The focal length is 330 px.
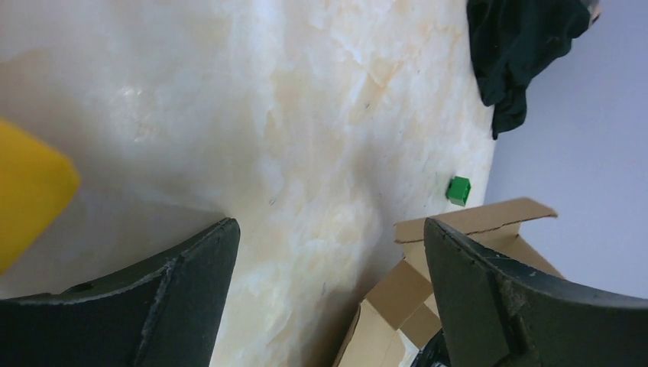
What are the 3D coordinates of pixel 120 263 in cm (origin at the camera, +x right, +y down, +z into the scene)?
(-7.4, 2.8, 11.5)

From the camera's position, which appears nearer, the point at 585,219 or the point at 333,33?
the point at 333,33

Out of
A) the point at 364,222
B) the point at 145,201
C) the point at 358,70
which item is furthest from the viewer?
the point at 364,222

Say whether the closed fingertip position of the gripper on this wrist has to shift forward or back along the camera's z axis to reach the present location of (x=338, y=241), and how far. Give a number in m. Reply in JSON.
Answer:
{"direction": "forward", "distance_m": 0.091}

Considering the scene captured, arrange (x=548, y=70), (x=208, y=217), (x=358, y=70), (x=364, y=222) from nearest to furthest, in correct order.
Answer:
(x=208, y=217) < (x=358, y=70) < (x=364, y=222) < (x=548, y=70)

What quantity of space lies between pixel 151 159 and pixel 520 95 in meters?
0.580

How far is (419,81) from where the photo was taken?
0.954 feet

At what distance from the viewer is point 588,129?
0.649 m

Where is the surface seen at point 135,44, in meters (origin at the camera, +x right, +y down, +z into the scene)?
(-0.061, -0.044, 0.103)

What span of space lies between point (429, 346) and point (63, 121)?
648 mm

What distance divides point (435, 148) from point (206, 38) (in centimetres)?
30.0

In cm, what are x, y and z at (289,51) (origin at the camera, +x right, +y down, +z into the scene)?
(-1.9, -6.3, 15.7)

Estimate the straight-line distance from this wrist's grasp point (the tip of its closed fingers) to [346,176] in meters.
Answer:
0.083

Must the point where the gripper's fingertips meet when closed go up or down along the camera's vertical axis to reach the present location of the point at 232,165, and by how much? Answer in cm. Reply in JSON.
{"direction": "up", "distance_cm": 2.7}

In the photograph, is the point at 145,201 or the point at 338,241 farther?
the point at 338,241

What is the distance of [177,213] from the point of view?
129 mm

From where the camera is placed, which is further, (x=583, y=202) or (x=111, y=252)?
(x=583, y=202)

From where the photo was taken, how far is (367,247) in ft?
0.928

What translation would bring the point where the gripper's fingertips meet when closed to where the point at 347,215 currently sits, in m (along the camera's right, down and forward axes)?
(0.013, 0.004, 0.093)

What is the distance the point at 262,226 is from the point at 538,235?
79.9cm

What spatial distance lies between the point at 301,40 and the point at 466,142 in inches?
15.11

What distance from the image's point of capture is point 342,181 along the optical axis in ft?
0.739

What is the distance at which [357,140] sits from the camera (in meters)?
0.227

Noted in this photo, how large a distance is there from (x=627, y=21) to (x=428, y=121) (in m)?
0.536

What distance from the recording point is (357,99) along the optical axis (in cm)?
21.5

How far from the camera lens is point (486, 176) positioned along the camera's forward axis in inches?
27.06

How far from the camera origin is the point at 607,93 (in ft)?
2.023
